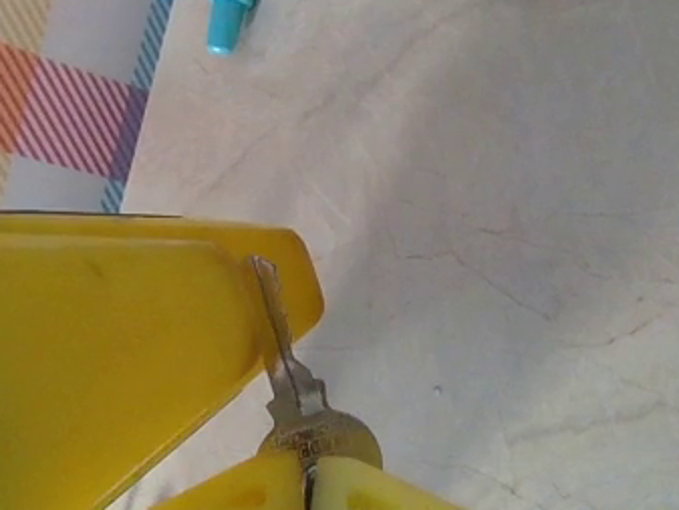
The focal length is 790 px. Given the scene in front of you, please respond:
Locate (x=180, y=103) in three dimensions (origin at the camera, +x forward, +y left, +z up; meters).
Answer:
(0.590, 0.121, 0.115)

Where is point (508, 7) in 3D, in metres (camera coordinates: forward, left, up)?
(0.356, -0.077, 0.113)

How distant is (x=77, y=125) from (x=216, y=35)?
0.222 meters

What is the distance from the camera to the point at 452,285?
0.355 meters

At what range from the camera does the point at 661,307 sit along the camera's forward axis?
11.03 inches

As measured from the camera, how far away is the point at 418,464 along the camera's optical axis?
0.352 metres

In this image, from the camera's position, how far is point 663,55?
0.294 meters

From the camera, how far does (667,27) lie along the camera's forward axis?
294 millimetres

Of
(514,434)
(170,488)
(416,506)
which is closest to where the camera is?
(416,506)

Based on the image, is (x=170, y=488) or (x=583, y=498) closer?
(x=583, y=498)

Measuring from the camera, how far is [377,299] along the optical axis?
0.388m

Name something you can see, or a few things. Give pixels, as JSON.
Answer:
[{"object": "key", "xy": [295, 408]}]

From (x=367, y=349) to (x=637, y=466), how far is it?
14.4 centimetres

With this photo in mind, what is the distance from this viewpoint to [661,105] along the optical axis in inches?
11.49

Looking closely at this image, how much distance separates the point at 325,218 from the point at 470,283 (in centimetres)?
11.1

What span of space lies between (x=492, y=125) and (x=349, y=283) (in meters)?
0.109

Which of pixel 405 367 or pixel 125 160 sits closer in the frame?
pixel 405 367

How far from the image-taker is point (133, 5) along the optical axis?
0.696 meters
